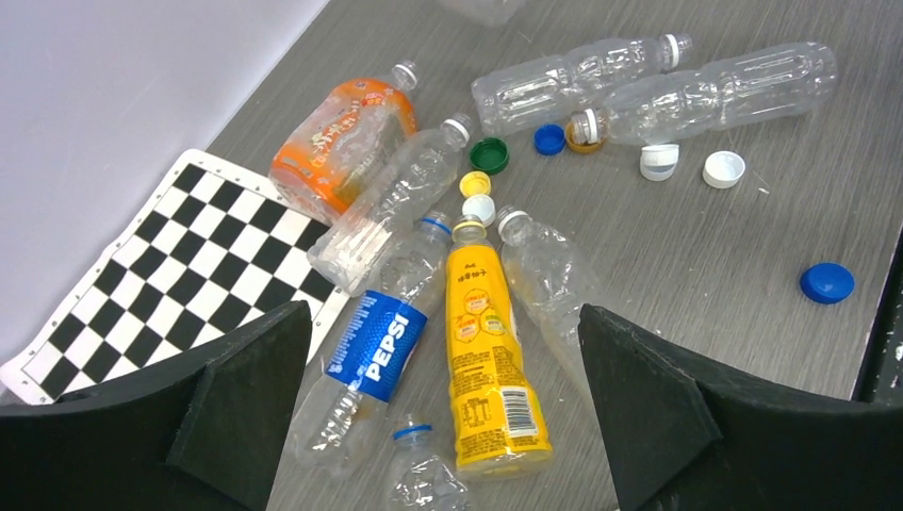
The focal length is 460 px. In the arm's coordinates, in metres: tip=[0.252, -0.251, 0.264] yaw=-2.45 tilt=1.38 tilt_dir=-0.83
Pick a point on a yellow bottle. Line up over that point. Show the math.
Yellow bottle: pixel (503, 446)
Where the gripper would land: (516, 409)
Gap right in the image ~ -0.009 m
Gap up in the image ~ -0.022 m
Image right, in the arm's axes = (cos(yaw), sin(yaw)) = (cos(-2.45), sin(-2.45)) = (-0.770, -0.638)
Image up, in the arm's axes = (-sin(yaw), cos(yaw)) = (0.638, -0.770)
Move = gap right * image right + gap up * image up = -0.009 * (-0.770, -0.638) + (-0.022) * (0.638, -0.770) = (-0.007, 0.023) m
Target = tip + move = (0.252, -0.251) + (-0.007, 0.023) = (0.245, -0.228) m
Distance to move = sqrt((-0.007)**2 + 0.023**2) = 0.024 m
Lined up before the move (within 0.02 m)? 0.024 >= 0.02, so no
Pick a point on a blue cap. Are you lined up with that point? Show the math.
Blue cap: pixel (825, 282)
Where the gripper would land: (516, 409)
Gap right in the image ~ 0.231 m
Gap up in the image ~ 0.088 m
Image right, in the arm's axes = (cos(yaw), sin(yaw)) = (cos(-2.45), sin(-2.45)) = (-0.770, -0.638)
Image up, in the arm's axes = (-sin(yaw), cos(yaw)) = (0.638, -0.770)
Move = gap right * image right + gap up * image up = 0.231 * (-0.770, -0.638) + 0.088 * (0.638, -0.770) = (-0.122, -0.215) m
Target = tip + move = (0.252, -0.251) + (-0.122, -0.215) = (0.130, -0.466) m
Distance to move = sqrt((-0.122)**2 + (-0.215)**2) = 0.247 m
Lined up (within 0.02 m)? 0.247 >= 0.02, so no
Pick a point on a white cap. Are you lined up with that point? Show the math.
White cap: pixel (725, 165)
Where the gripper would land: (516, 409)
Gap right in the image ~ 0.191 m
Gap up in the image ~ 0.203 m
Image right, in the arm's axes = (cos(yaw), sin(yaw)) = (cos(-2.45), sin(-2.45)) = (-0.770, -0.638)
Image up, in the arm's axes = (-sin(yaw), cos(yaw)) = (0.638, -0.770)
Move = gap right * image right + gap up * image up = 0.191 * (-0.770, -0.638) + 0.203 * (0.638, -0.770) = (-0.018, -0.278) m
Target = tip + move = (0.252, -0.251) + (-0.018, -0.278) = (0.234, -0.529) m
Distance to move = sqrt((-0.018)**2 + (-0.278)**2) = 0.279 m
Lined up (within 0.02 m)? 0.279 >= 0.02, so no
